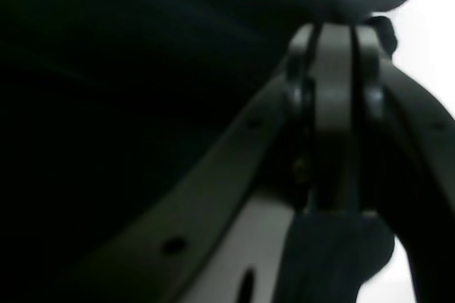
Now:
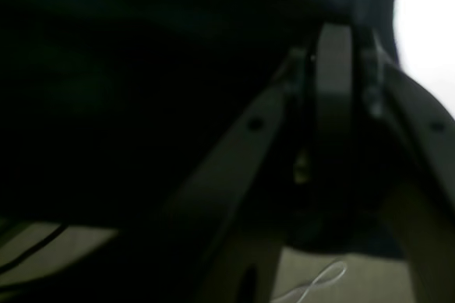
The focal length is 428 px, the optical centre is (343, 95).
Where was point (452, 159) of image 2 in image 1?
on the gripper
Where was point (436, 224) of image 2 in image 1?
on the gripper
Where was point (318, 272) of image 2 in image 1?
out of view
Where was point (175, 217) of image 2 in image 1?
on the gripper
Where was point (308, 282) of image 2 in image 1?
out of view
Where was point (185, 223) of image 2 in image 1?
on the gripper
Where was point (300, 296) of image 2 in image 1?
out of view
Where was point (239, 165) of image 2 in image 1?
on the gripper
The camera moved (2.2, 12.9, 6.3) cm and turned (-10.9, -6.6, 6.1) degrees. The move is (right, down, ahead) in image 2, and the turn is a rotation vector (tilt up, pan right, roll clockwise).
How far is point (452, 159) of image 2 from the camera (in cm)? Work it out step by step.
Match in image 1: it moves with the camera, so can't triangulate
Estimated depth ≈ 7.4 cm
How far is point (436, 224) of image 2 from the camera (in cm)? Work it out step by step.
Match in image 1: it moves with the camera, so can't triangulate
Estimated depth ≈ 6.8 cm
